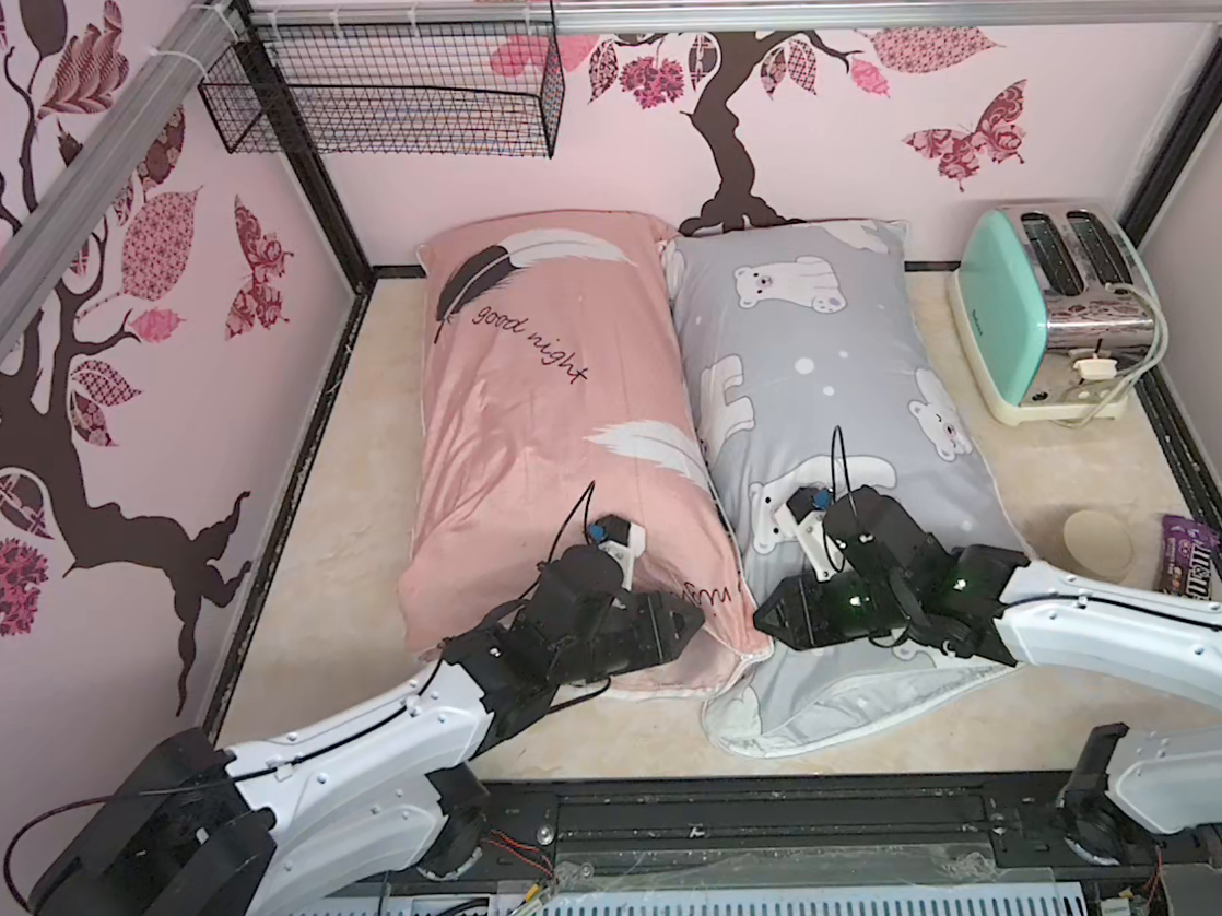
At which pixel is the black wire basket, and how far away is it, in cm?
(445, 74), 98.0 cm
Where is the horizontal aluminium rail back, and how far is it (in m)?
(416, 12), 0.927 m
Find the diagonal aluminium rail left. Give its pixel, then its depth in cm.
(204, 35), 84.6 cm
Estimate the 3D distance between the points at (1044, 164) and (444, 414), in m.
0.909
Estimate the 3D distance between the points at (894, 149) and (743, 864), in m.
0.898
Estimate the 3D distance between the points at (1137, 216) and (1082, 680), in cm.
68.9
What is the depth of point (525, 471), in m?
0.844
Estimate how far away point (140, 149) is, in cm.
75.0
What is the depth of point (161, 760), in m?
0.442
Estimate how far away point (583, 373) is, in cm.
91.5
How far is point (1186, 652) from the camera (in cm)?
48.7
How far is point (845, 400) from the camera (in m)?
0.897
